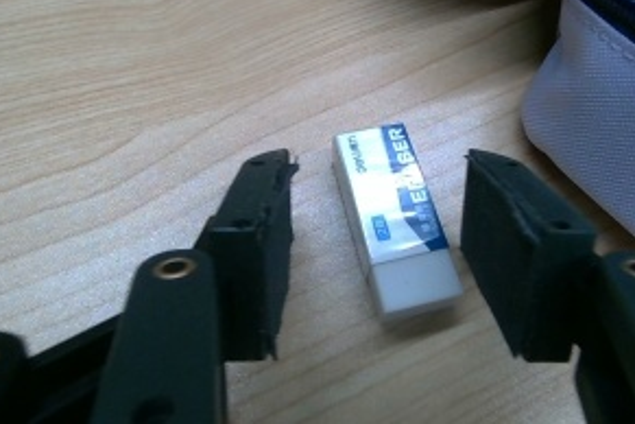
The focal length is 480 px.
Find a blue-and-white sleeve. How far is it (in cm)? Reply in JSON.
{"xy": [393, 217], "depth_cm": 10.2}
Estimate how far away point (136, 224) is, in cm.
11.2
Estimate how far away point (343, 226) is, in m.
0.113
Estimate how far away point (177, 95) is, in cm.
13.2
